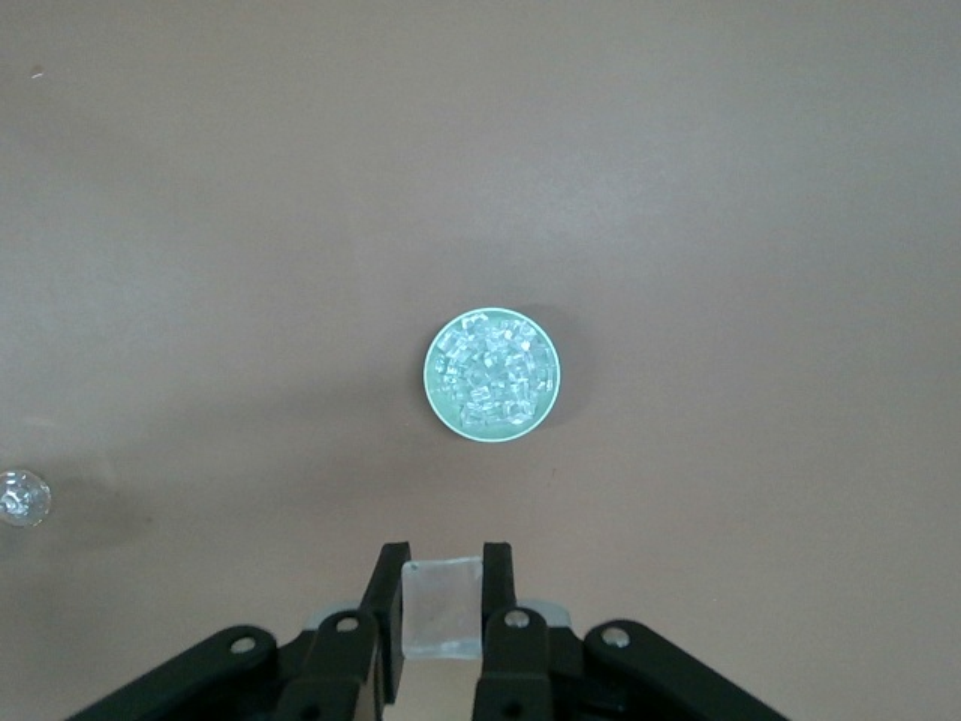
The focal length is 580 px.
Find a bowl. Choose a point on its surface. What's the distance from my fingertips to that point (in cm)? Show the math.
Where the fingertips would meet: pixel (445, 574), depth ≈ 16.4 cm
Bowl: pixel (493, 376), depth ≈ 58.9 cm
Ahead = object depth − fingertip depth = 58.9 − 16.4 = 42.5 cm
Right of the fingertips ≈ 2.0 cm
Down from the fingertips ≈ -4.6 cm
Straight-line distance = √(ahead² + right² + down²) = √(42.5² + 2.0² + (-4.6)²) = 42.8 cm
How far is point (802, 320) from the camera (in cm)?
60.9
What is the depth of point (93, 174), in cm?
60.1
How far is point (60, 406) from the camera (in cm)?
63.9
